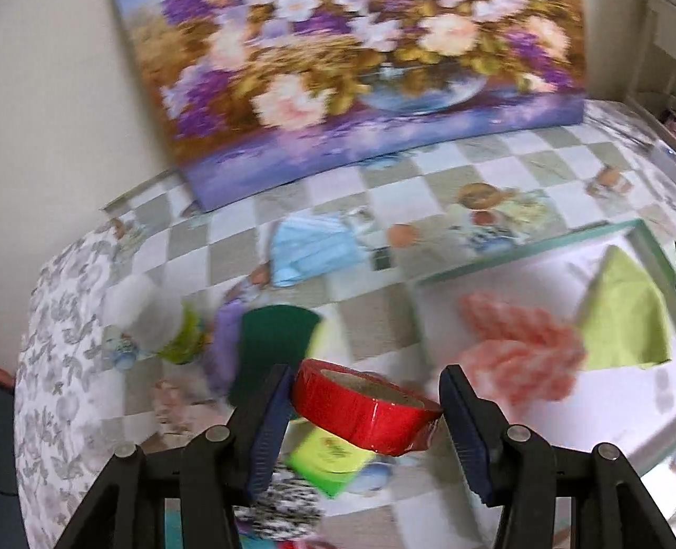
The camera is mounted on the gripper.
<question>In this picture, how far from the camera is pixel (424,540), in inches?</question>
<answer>7.0 in</answer>
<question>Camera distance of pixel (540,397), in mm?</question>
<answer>184 mm</answer>
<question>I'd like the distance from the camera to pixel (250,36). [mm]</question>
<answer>267 mm</answer>
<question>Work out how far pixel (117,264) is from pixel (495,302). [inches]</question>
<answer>19.0 in</answer>
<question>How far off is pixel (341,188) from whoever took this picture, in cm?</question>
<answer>36.9 cm</answer>
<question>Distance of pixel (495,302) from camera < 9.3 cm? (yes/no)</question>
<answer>No</answer>
